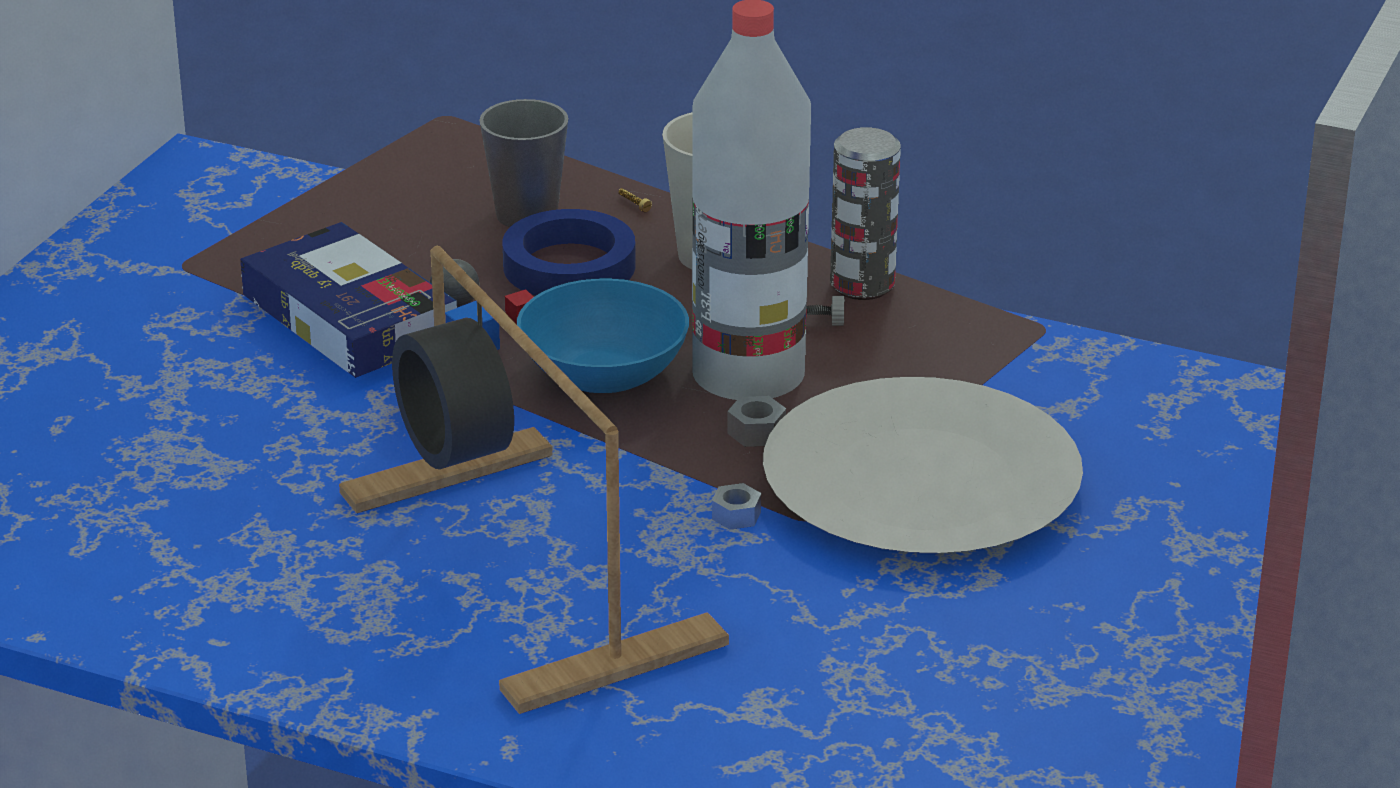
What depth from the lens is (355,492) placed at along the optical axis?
2282 mm

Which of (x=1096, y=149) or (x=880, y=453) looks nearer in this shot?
(x=880, y=453)

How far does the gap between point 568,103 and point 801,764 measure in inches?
102.03

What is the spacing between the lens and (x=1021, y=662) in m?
2.130

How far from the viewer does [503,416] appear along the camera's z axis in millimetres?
2165

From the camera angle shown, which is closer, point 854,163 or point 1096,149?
point 854,163

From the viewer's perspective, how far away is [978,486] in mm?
2304

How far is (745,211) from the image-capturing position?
2322 mm

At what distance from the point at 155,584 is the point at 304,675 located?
6.17 inches

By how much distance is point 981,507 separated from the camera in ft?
7.482

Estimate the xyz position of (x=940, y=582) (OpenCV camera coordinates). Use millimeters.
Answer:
(170, 133, 2209)

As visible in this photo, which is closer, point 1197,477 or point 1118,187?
point 1197,477

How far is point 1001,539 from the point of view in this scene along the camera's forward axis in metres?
2.221

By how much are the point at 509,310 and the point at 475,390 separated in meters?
0.362

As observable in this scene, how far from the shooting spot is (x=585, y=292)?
8.121 ft

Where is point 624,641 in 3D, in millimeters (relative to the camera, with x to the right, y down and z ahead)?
(-51, 168, 2129)

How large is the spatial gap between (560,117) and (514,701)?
70.1 cm
